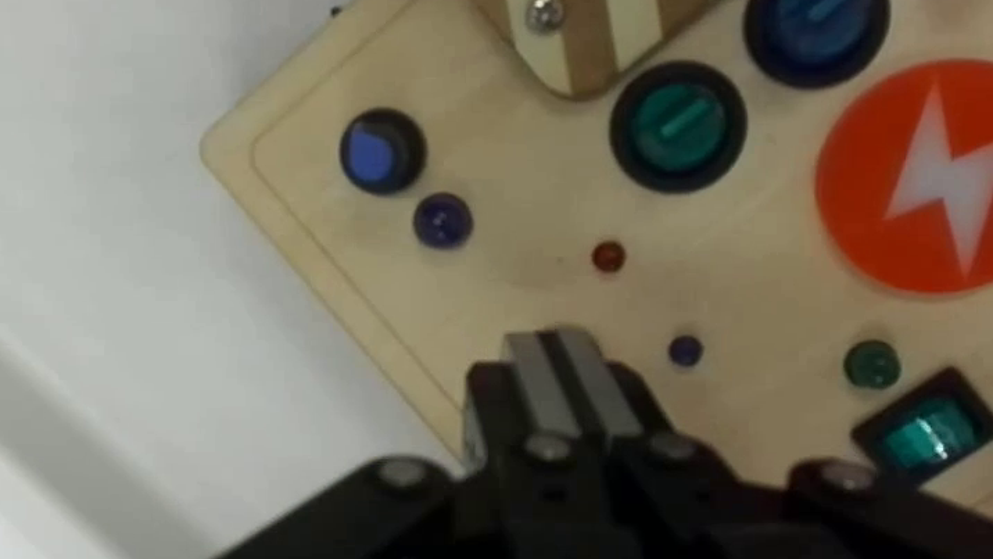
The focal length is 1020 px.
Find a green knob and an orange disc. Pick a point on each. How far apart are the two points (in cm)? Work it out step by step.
Green knob: pixel (678, 118), depth ≈ 16.4 cm
Orange disc: pixel (949, 149), depth ≈ 16.3 cm
Difference across the image ≈ 4.3 cm
Depth difference = 16.4 - 16.3 = 0.1 cm
Distance = sqrt(difference across the image^2 + depth difference^2) = sqrt(4.3^2 + 0.1^2) = 4.3 cm
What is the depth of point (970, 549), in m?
0.11
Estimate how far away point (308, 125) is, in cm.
18.2
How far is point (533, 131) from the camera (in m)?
0.17
